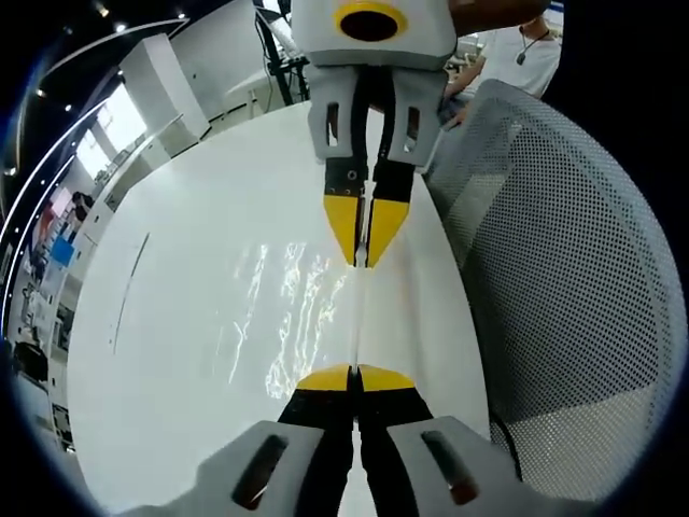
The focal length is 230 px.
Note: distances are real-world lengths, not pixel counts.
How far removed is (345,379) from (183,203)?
1.693 ft

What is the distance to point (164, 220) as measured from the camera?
0.388 metres

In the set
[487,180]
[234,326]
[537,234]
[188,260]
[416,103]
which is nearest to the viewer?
[416,103]

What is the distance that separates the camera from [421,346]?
0.181 meters

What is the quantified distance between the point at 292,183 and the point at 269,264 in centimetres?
14.5

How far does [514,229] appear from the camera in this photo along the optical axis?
0.167 m

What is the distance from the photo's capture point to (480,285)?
0.212m

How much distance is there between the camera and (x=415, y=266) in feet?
0.732

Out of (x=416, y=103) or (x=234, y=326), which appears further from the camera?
(x=234, y=326)

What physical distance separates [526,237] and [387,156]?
0.142 meters

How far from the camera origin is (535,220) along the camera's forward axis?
0.467 ft

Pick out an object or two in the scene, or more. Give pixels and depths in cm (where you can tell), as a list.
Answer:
- white shirt [517, 54]
- clear plastic zip bag [291, 312]
- white table [162, 323]: 24.2 cm

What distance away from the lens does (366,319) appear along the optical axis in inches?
8.05

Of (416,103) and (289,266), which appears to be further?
(289,266)

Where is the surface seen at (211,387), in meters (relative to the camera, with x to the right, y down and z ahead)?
(-0.153, 0.139, 0.188)

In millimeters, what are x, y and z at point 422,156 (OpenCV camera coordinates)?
(41, -59, 115)

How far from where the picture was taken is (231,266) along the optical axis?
26.9 cm

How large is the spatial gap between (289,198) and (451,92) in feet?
2.726
